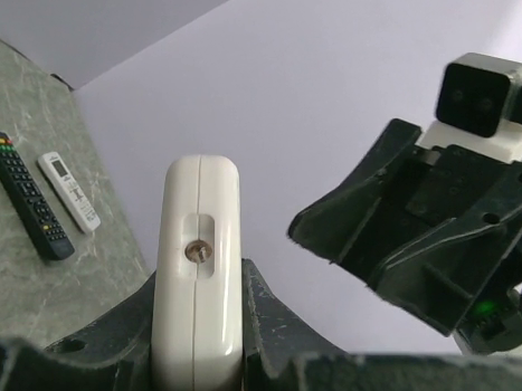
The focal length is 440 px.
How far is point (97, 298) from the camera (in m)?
0.618
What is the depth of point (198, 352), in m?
0.078
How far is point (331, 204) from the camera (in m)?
0.237
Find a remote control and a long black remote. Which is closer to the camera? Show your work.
Remote control: pixel (55, 170), depth ≈ 63.9 cm
Long black remote: pixel (45, 229), depth ≈ 53.3 cm
Comparison: 53.3 < 63.9
Closer: long black remote
